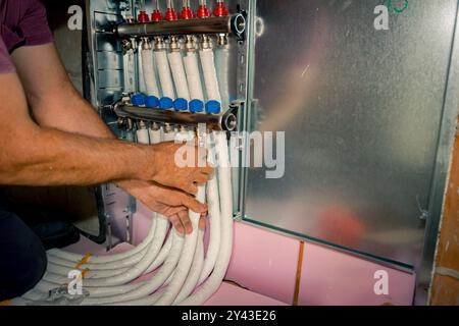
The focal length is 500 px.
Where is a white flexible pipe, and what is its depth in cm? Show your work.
Pixel: (224, 228)
Edges: (204, 302), (224, 134)
Apparent span = sqrt((224 - 204)^2 + (302 - 134)^2) = 169 px
Physical span ≈ 41.0 cm
Depth = focal length * physical span / apparent span = 500 * 41.0 / 169 = 121.3 cm
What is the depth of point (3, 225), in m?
1.372
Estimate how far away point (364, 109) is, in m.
1.077
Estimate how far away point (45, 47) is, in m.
1.210
